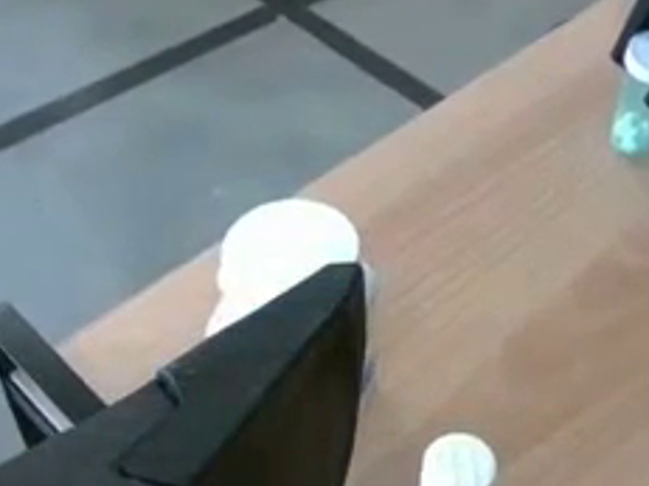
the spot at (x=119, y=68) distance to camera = 2.00 metres.
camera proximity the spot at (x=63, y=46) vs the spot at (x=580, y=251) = The spot at (x=580, y=251).
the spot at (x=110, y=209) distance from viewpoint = 1.72 metres.
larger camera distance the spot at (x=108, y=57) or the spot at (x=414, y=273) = The spot at (x=108, y=57).
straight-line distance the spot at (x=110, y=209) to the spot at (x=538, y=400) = 1.47 metres.
